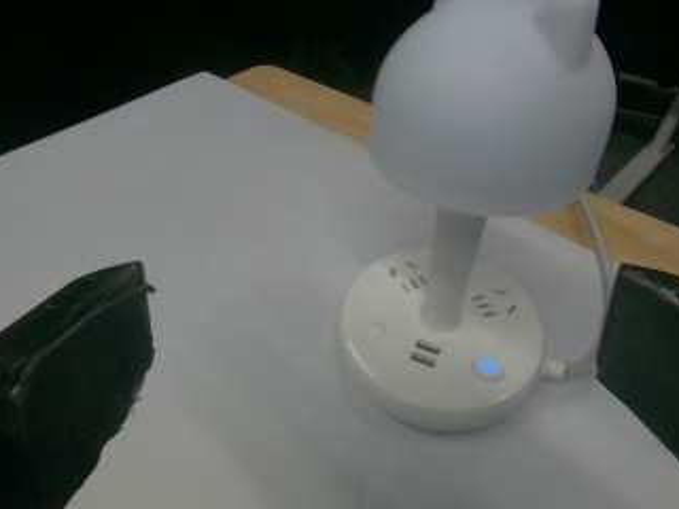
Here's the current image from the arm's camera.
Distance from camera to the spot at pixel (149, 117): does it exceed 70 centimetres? No.
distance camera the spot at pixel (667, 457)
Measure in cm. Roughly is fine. ~24 centimetres.
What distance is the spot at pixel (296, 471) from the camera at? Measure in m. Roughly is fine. ~0.24 metres.
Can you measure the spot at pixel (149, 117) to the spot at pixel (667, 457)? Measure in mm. ~522 millimetres.
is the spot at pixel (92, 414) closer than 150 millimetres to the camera Yes.
